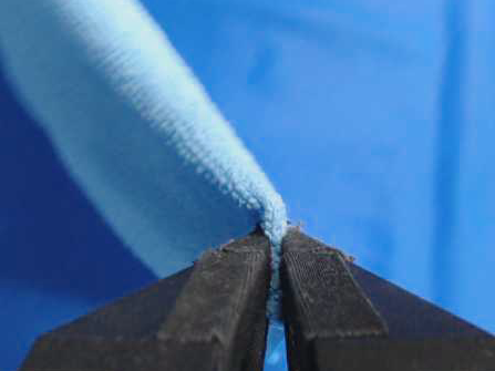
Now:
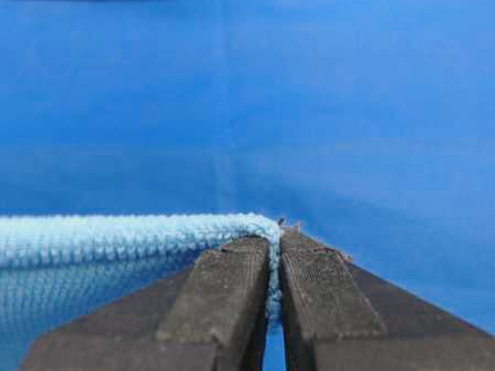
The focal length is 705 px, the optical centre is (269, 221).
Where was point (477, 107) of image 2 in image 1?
out of view
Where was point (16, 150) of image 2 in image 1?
out of view
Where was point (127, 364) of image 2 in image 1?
on the gripper
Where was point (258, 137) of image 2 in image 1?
out of view
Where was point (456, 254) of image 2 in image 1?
out of view
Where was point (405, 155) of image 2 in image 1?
out of view
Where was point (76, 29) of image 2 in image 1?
out of view
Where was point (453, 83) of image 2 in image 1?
out of view
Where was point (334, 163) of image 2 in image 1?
out of view
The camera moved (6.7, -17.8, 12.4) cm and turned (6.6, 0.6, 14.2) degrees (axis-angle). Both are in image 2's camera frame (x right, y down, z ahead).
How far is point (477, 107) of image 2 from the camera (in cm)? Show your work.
Same point in image 1: out of view, so can't triangulate
Depth ≈ 34.6 cm
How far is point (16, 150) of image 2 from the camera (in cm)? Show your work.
Same point in image 1: out of view, so can't triangulate
Depth ≈ 32.1 cm
